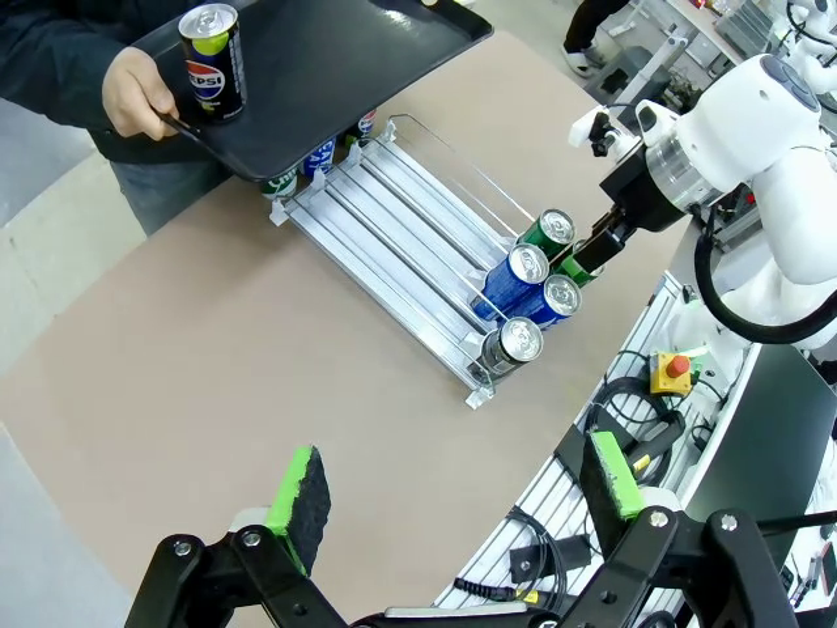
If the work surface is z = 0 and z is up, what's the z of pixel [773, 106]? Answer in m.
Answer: 0.453
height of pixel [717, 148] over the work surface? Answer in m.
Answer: 0.384
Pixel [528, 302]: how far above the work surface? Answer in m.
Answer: 0.102
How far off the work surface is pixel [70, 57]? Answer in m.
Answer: 0.242
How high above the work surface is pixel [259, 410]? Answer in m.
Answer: 0.000
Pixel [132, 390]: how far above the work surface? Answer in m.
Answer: 0.000
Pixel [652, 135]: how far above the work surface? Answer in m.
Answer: 0.321
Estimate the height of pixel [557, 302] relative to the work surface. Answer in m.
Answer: 0.140
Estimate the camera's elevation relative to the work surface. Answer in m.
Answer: 0.576
